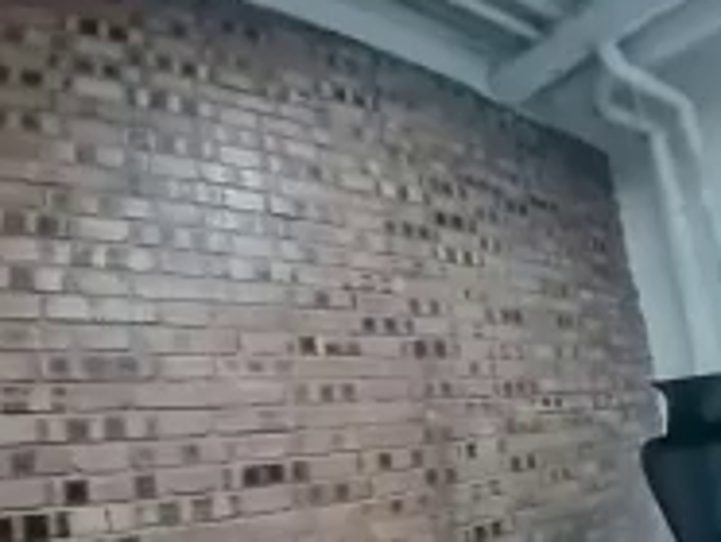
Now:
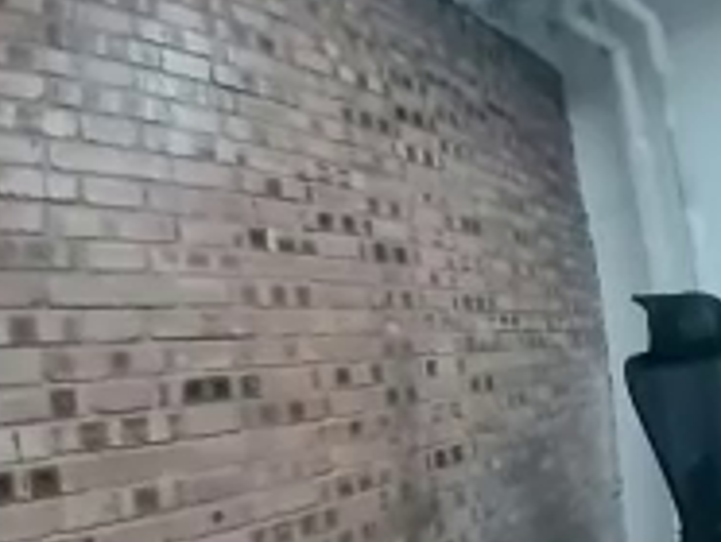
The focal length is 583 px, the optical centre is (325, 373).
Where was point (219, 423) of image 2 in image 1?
[273, 503]
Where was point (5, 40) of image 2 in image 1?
[96, 193]
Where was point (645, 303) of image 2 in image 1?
[665, 388]
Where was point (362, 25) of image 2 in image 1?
[403, 141]
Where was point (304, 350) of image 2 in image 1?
[349, 439]
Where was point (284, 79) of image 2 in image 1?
[331, 201]
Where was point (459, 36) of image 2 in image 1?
[499, 137]
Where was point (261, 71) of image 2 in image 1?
[310, 197]
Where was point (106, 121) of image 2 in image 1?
[179, 255]
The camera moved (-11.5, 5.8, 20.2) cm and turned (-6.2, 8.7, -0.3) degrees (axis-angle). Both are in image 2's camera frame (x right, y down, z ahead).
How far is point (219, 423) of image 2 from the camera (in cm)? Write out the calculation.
Same point in image 1: (273, 503)
Lens distortion: small
Corrected for the turn = (273, 503) rotated by (6.2, -8.7, 0.3) degrees = (183, 440)
Shift in x = 183 - 219 = -36 px
Pixels from centre = 183 - 325 = -142 px
Depth = (focal length * move right - pixels from centre * move ahead) / shift = (583 * (-11.5) - (-142) * 20.2) / (-36) = (-6704.5 - (-2868.4)) / (-36) = -3836.1 / (-36) = 106.6 cm
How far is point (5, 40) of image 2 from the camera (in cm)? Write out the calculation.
Same point in image 1: (96, 193)
Lens distortion: too large to triangulate
Depth: about 85.6 cm
